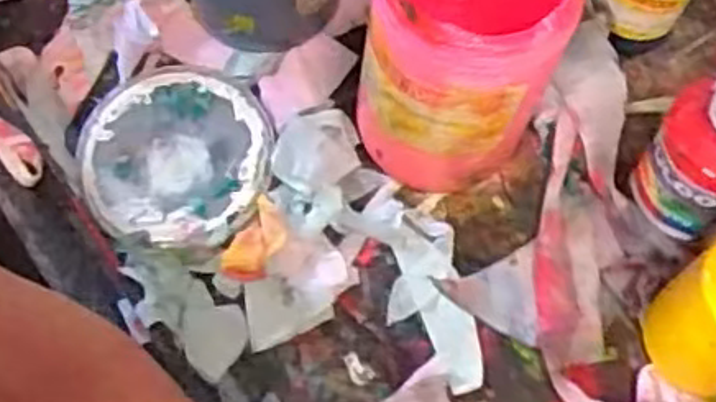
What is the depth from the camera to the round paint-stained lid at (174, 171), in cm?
59.7
